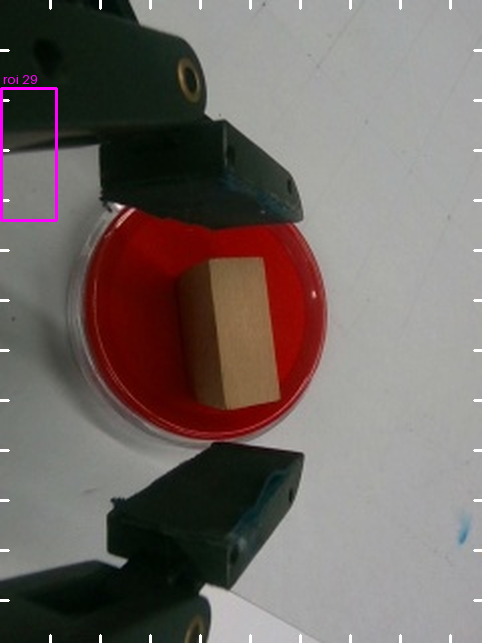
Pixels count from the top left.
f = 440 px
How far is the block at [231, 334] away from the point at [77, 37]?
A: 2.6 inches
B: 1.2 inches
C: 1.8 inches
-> A
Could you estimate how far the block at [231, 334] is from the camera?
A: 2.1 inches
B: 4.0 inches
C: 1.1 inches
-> B
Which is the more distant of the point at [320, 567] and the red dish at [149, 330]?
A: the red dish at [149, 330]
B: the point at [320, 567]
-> B
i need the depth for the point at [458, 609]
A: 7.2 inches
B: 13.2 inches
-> A
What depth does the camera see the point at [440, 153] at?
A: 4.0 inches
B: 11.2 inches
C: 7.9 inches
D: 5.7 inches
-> C
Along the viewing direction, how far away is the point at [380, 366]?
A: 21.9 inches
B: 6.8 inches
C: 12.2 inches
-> B
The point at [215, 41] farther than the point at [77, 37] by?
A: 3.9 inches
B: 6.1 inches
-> A
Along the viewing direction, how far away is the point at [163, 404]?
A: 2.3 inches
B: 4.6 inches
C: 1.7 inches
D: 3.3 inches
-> B
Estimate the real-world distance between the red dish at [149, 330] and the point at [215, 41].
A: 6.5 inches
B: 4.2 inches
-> B
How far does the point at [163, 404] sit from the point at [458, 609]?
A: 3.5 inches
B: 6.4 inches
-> B
